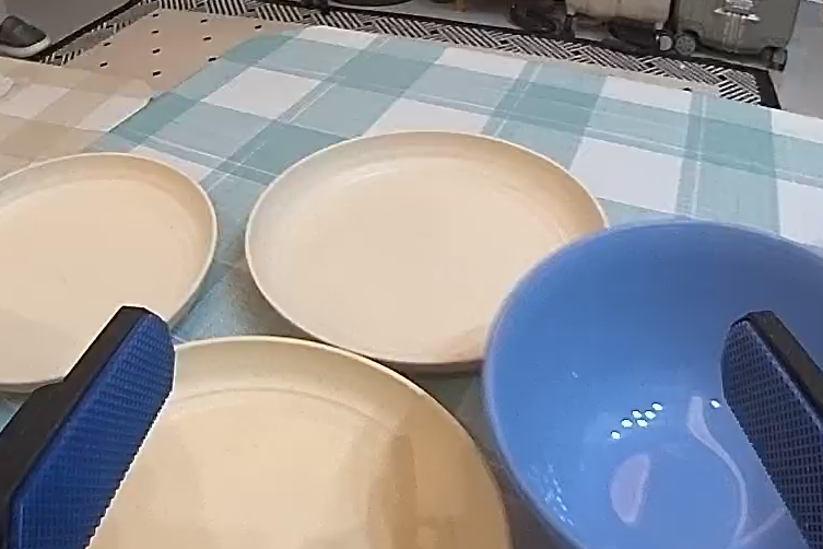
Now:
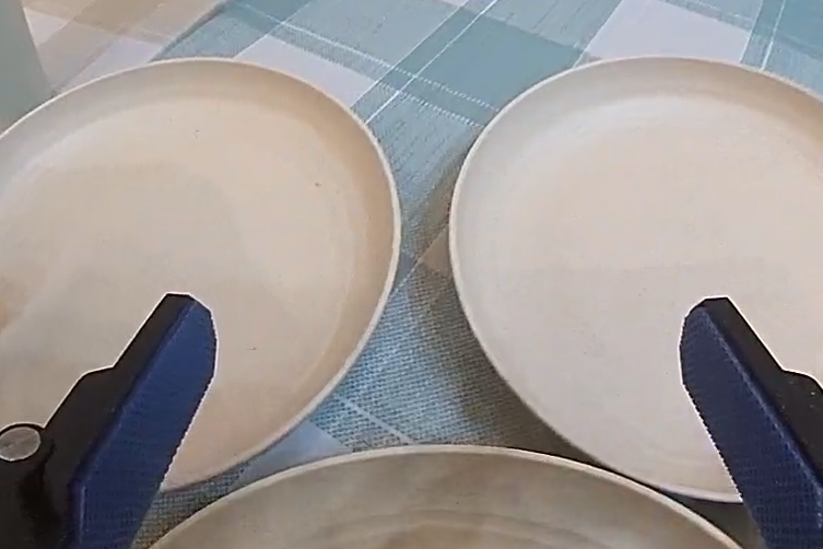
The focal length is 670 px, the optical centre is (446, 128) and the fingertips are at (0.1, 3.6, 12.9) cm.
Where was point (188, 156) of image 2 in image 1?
[91, 218]
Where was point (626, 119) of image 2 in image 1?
[374, 176]
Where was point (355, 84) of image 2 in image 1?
[201, 172]
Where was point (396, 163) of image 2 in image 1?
[221, 214]
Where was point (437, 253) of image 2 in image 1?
[245, 274]
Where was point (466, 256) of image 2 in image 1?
[267, 277]
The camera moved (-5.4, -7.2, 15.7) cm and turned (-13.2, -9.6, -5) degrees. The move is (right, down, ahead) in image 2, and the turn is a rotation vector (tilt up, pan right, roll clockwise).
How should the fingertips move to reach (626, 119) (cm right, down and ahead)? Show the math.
Same point in image 1: (374, 176)
Lens distortion: small
With the camera's turn undone = (374, 176) rotated by (13.2, 9.6, 5) degrees = (490, 19)
Parallax in x = 490 - 626 = -136 px
Pixels from centre = 490 - 446 = 44 px
Depth = (focal length * move right - pixels from centre * move ahead) / parallax = (670 * (-5.4) - 44 * 15.7) / (-136) = (-3618 - 690.8) / (-136) = -4308.8 / (-136) = 31.7 cm
Right of the camera: about 8.8 cm
Down from the camera: about -0.4 cm
Offset = (right, down, depth) - fingertips = (8.8, -0.4, 31.7) - (0.1, 3.6, 12.9) = (8.7, -4.0, 18.8) cm
Would the fingertips close on that exact spot? no
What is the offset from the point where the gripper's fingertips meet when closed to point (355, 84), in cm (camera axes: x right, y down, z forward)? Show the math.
Same point in image 1: (201, 172)
Lens distortion: small
With the camera's turn undone = (201, 172) rotated by (13.2, 9.6, 5) degrees = (324, 2)
Parallax in y = 2 - 84 = -82 px
Pixels from centre = 2 - 128 = -126 px
Depth = (focal length * move down - pixels from centre * move ahead) / parallax = (670 * (-7.2) - (-126) * 15.7) / (-82) = (-4824 - (-1978.2)) / (-82) = -2845.8 / (-82) = 34.7 cm
Right of the camera = (x - centre x) * depth / focal length = (355 - 446) * 34.7 / 670 = -4.7 cm
Down from the camera = (y - centre y) * depth / focal length = (84 - 128) * 34.7 / 670 = -2.3 cm
Offset = (right, down, depth) - fingertips = (-4.7, -2.3, 34.7) - (0.1, 3.6, 12.9) = (-4.8, -5.9, 21.8) cm
Would the fingertips close on that exact spot? no
